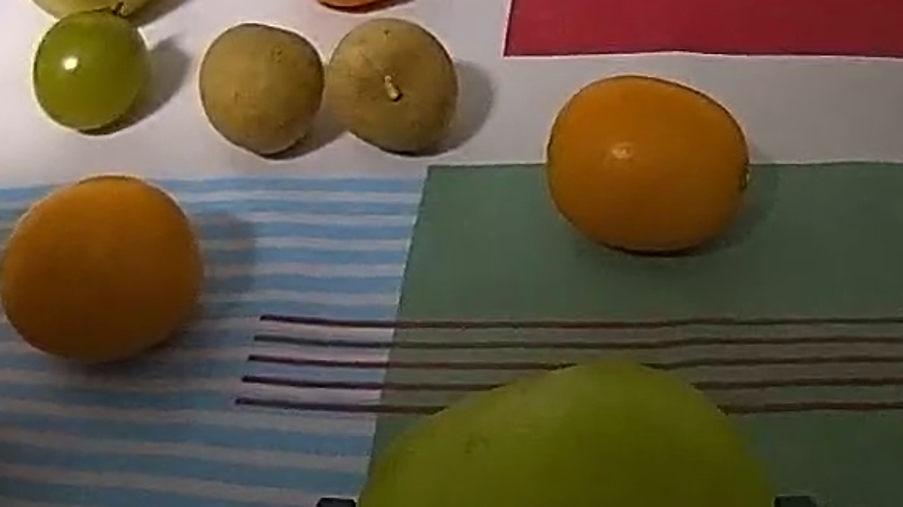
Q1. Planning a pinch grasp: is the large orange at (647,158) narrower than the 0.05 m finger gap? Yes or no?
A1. Yes

